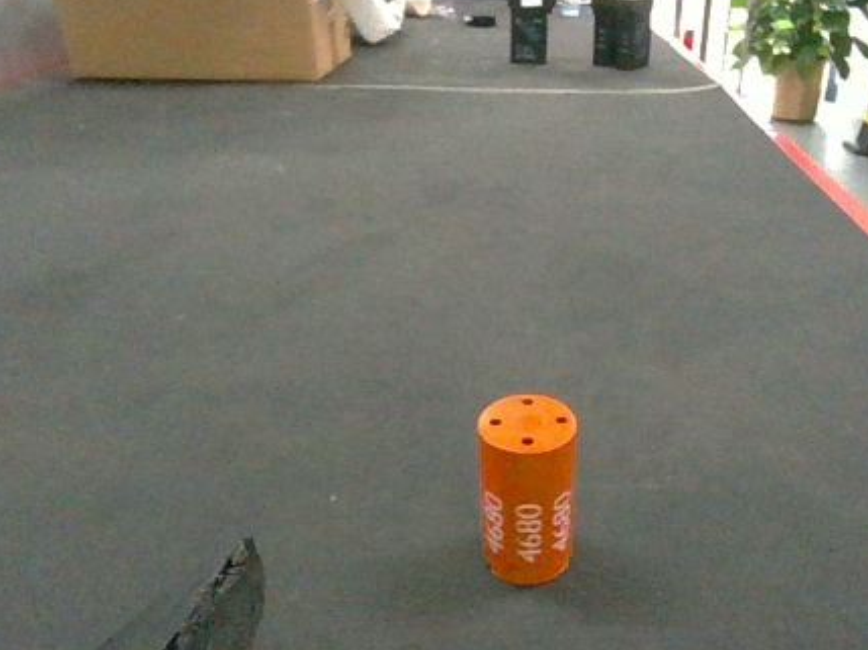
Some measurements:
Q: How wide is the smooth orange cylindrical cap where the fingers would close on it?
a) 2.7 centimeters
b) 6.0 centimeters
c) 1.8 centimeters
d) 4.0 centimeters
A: d
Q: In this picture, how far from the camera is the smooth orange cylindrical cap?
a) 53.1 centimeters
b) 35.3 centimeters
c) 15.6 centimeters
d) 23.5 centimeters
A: b
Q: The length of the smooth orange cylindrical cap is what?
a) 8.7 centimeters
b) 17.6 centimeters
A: a
